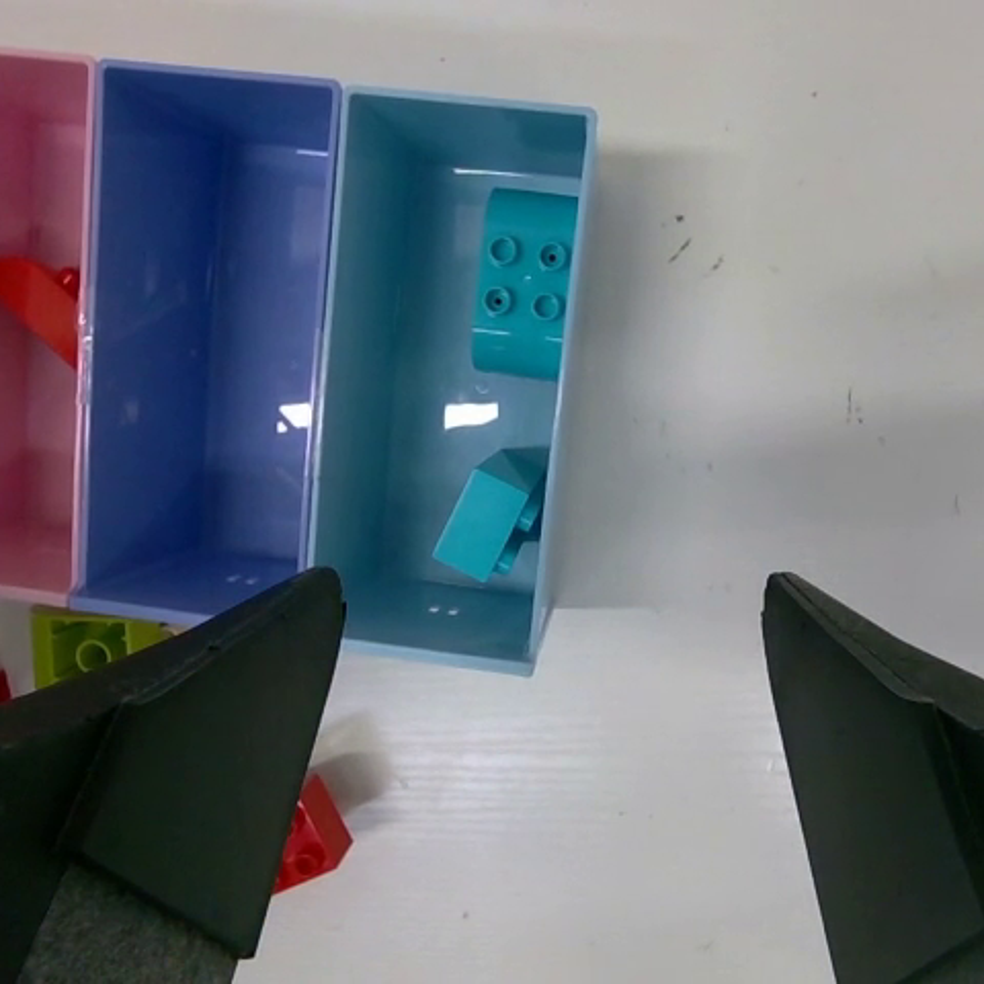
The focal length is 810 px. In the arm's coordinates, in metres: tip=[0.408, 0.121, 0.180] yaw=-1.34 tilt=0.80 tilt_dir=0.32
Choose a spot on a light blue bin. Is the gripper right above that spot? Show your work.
Light blue bin: pixel (408, 421)
Where the gripper would land: (604, 503)
Offset right in the picture ≈ -0.075 m
Offset up in the picture ≈ 0.031 m
Picture right, in the arm's axes = (cos(yaw), sin(yaw)) = (cos(-1.34), sin(-1.34)) = (0.229, -0.973)
Picture up, in the arm's axes = (-sin(yaw), cos(yaw)) = (0.973, 0.229)
Move = offset right × picture right + offset up × picture up = -0.075 × (0.229, -0.973) + 0.031 × (0.973, 0.229) = (0.013, 0.080) m
Target = tip + move = (0.408, 0.121) + (0.013, 0.080) = (0.421, 0.201) m
Length of the move = √(0.013² + 0.080²) = 0.081 m
Lined up (within 0.02 m)? 0.081 ≥ 0.02, so no
